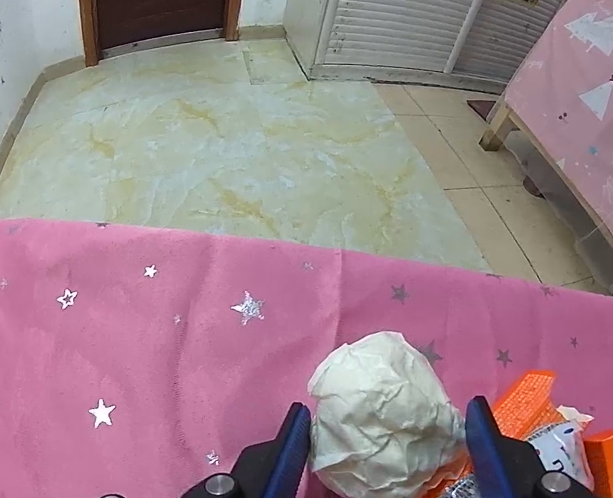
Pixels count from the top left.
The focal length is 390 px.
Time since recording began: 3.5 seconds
Q: Depth reading at the point at (106,450)? (Unit: cm)
A: Roughly 11.4 centimetres.
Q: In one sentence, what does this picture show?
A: A gripper's two dark fingers are around a crumpled ball of paper above a cloth-covered surface, with orange items beside it and a tiled floor beyond.
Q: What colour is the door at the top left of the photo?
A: The door is dark brown.
Q: How much farther than the crumpled white paper ball near (385,421) is the point at (234,10) from the camera? (Unit: cm)
A: by 175.6 centimetres
Q: Compare the point at (365,429) with the point near (103,340): which one is closer to the camera?
A: The point at (365,429) is nearer the lens.
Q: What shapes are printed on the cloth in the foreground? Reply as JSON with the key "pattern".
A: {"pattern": "stars"}
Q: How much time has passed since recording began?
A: 3.5 seconds
